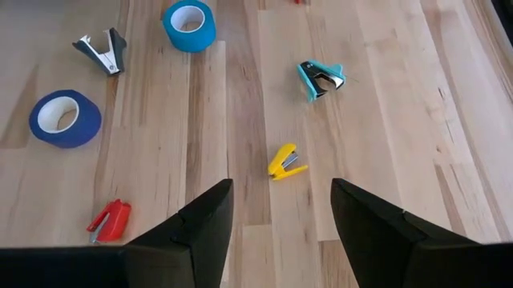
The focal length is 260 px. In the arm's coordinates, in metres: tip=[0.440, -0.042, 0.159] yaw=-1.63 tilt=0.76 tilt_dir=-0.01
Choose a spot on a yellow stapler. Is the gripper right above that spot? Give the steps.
Yellow stapler: pixel (285, 157)
Where the gripper would land: (279, 226)
Error right in the picture ≈ 0.008 m
Error up in the picture ≈ 0.067 m
Picture right, in the arm's axes = (cos(yaw), sin(yaw)) = (cos(-1.63), sin(-1.63)) = (-0.059, -0.998)
Picture up, in the arm's axes = (-sin(yaw), cos(yaw)) = (0.998, -0.059)
Move = error right · picture right + error up · picture up = 0.008 · (-0.059, -0.998) + 0.067 · (0.998, -0.059) = (0.066, -0.012) m
Goal = tip + move = (0.440, -0.042) + (0.066, -0.012) = (0.506, -0.054) m
Length of the move = √(0.066² + (-0.012)²) = 0.067 m
Lined up (within 0.02 m)? 0.067 ≥ 0.02, so no
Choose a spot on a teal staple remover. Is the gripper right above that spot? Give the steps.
Teal staple remover: pixel (313, 70)
Where the gripper would land: (279, 226)
Error right in the picture ≈ 0.043 m
Error up in the picture ≈ 0.173 m
Picture right, in the arm's axes = (cos(yaw), sin(yaw)) = (cos(-1.63), sin(-1.63)) = (-0.059, -0.998)
Picture up, in the arm's axes = (-sin(yaw), cos(yaw)) = (0.998, -0.059)
Move = error right · picture right + error up · picture up = 0.043 · (-0.059, -0.998) + 0.173 · (0.998, -0.059) = (0.170, -0.053) m
Goal = tip + move = (0.440, -0.042) + (0.170, -0.053) = (0.610, -0.095) m
Length of the move = √(0.170² + (-0.053)²) = 0.178 m
Lined up (within 0.02 m)? 0.178 ≥ 0.02, so no
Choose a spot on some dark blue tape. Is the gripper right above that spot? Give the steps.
Dark blue tape: pixel (75, 136)
Where the gripper would land: (279, 226)
Error right in the picture ≈ -0.217 m
Error up in the picture ≈ 0.088 m
Picture right, in the arm's axes = (cos(yaw), sin(yaw)) = (cos(-1.63), sin(-1.63)) = (-0.059, -0.998)
Picture up, in the arm's axes = (-sin(yaw), cos(yaw)) = (0.998, -0.059)
Move = error right · picture right + error up · picture up = -0.217 · (-0.059, -0.998) + 0.088 · (0.998, -0.059) = (0.101, 0.211) m
Goal = tip + move = (0.440, -0.042) + (0.101, 0.211) = (0.541, 0.169) m
Length of the move = √(0.101² + 0.211²) = 0.234 m
Lined up (within 0.02 m)? 0.234 ≥ 0.02, so no
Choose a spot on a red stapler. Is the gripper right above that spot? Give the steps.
Red stapler: pixel (106, 228)
Where the gripper would land: (279, 226)
Error right in the picture ≈ -0.165 m
Error up in the picture ≈ -0.005 m
Picture right, in the arm's axes = (cos(yaw), sin(yaw)) = (cos(-1.63), sin(-1.63)) = (-0.059, -0.998)
Picture up, in the arm's axes = (-sin(yaw), cos(yaw)) = (0.998, -0.059)
Move = error right · picture right + error up · picture up = -0.165 · (-0.059, -0.998) + (-0.005) · (0.998, -0.059) = (0.005, 0.165) m
Goal = tip + move = (0.440, -0.042) + (0.005, 0.165) = (0.445, 0.123) m
Length of the move = √(0.005² + 0.165²) = 0.165 m
Lined up (within 0.02 m)? 0.165 ≥ 0.02, so no
